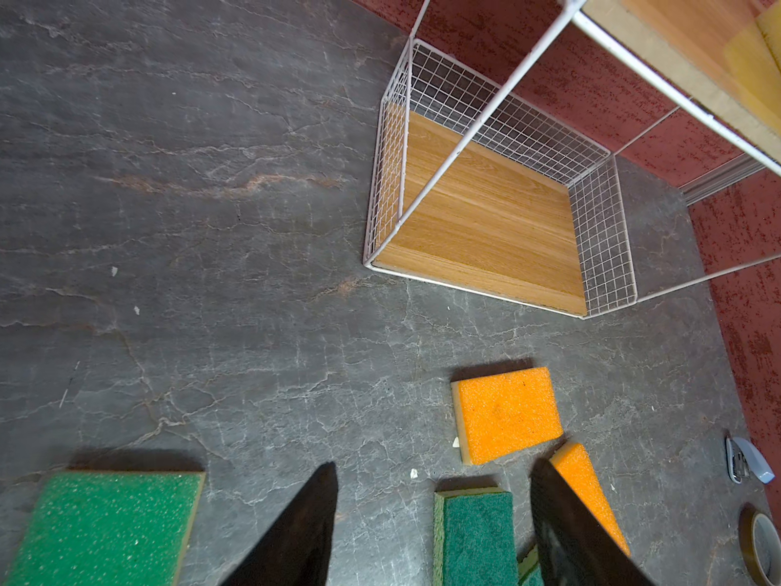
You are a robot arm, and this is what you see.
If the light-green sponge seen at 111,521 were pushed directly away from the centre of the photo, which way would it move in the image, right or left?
Left.
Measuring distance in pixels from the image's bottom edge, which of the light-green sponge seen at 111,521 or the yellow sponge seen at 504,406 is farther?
The yellow sponge.
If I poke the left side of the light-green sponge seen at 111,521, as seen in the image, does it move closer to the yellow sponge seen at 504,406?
Yes.
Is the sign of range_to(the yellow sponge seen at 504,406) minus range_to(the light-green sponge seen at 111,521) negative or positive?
Positive.
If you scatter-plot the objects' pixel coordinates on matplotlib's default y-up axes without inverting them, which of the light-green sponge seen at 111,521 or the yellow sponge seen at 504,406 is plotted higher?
The light-green sponge.
